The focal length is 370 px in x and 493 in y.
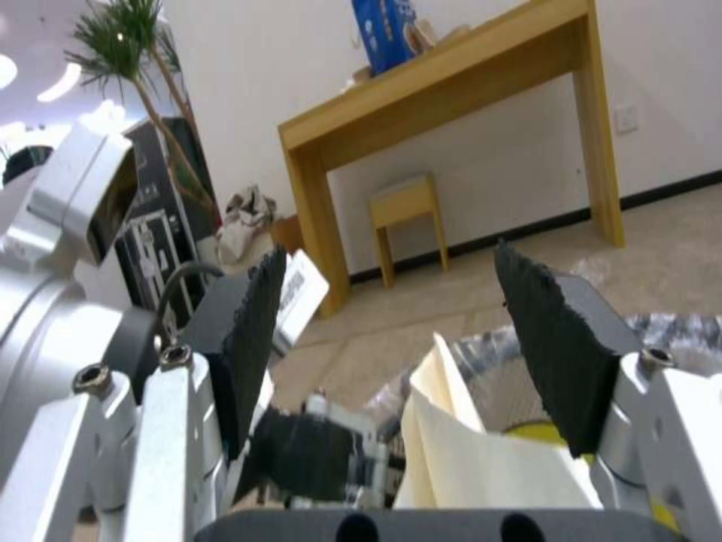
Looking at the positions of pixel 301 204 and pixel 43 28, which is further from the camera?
pixel 43 28

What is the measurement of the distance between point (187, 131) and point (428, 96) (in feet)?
7.296

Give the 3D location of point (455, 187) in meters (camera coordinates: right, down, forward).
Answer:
(0.548, -0.371, 2.101)

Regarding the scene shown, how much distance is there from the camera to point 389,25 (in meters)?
1.609

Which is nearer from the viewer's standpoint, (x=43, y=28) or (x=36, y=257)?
(x=36, y=257)

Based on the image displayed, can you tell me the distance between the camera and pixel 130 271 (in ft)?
8.662

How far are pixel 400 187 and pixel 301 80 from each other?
31.68 inches

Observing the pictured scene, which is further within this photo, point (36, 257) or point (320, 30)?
point (320, 30)

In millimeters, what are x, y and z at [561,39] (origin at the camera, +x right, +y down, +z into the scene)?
(876, -764, 1574)

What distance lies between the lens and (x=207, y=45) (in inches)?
92.59

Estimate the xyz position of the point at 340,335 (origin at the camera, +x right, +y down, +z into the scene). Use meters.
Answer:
(-0.091, 0.213, 1.699)

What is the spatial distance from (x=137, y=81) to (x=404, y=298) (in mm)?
2496

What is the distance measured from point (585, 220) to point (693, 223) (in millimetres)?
497

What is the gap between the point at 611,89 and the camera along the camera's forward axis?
178.6 cm

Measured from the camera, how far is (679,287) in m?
1.077

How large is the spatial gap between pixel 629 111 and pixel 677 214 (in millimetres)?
461

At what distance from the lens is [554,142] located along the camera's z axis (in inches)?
75.14

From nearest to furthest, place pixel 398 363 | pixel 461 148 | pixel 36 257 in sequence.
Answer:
pixel 36 257 < pixel 398 363 < pixel 461 148

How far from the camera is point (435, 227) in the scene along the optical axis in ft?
6.935

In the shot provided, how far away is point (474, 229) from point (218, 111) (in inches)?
68.25

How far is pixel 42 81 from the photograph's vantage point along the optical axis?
435.4 centimetres

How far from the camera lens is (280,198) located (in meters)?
2.361

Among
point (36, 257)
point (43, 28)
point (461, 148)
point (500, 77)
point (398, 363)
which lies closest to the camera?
point (36, 257)
